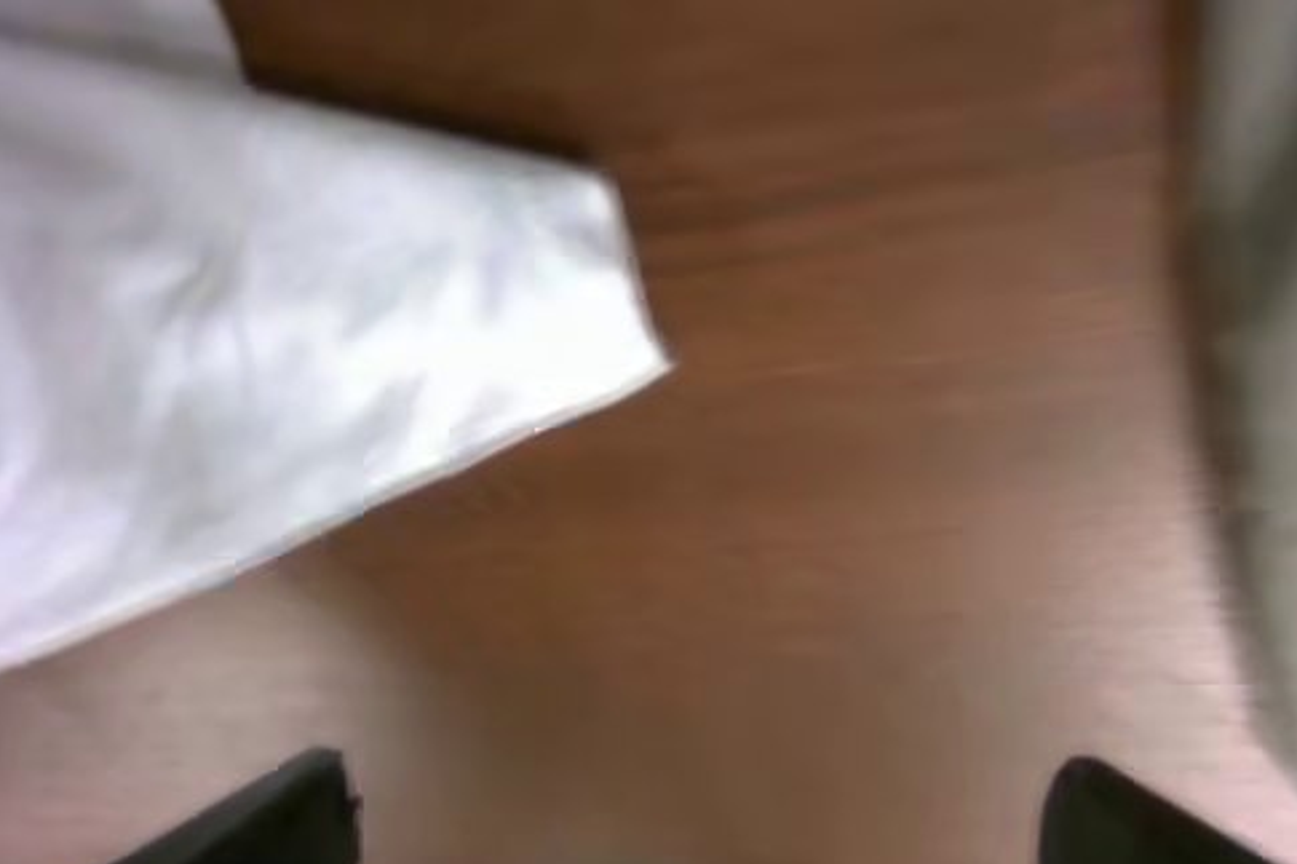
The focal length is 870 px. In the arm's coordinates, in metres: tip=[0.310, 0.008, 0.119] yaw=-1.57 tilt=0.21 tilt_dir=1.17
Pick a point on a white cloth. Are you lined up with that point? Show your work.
White cloth: pixel (228, 303)
Going straight down, the gripper lands at: (803, 436)
Offset right in the image ≈ -0.159 m
Offset up in the image ≈ 0.029 m
Image right, in the arm's axes = (cos(yaw), sin(yaw)) = (cos(-1.57), sin(-1.57)) = (0.001, -1.000)
Image up, in the arm's axes = (-sin(yaw), cos(yaw)) = (1.000, 0.001)
Move = offset right · image right + offset up · image up = -0.159 · (0.001, -1.000) + 0.029 · (1.000, 0.001) = (0.029, 0.159) m
Target = tip + move = (0.310, 0.008) + (0.029, 0.159) = (0.339, 0.167) m
Length of the move = √(0.029² + 0.159²) = 0.162 m
Lined up (within 0.02 m)? 0.162 ≥ 0.02, so no
